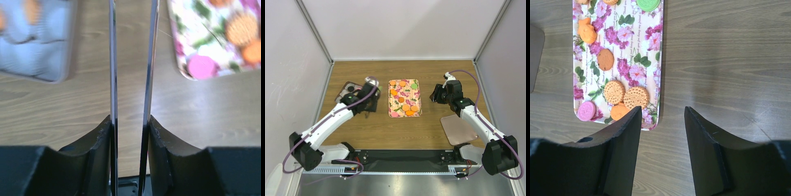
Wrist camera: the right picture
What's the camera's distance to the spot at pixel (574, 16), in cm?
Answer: ~34.2 centimeters
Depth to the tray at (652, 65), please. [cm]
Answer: ~29.1 centimeters
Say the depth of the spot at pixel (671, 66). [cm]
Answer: ~28.1 centimeters
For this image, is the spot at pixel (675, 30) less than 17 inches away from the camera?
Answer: Yes
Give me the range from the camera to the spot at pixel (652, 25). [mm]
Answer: ~285 millimeters
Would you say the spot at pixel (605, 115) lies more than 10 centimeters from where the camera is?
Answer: Yes
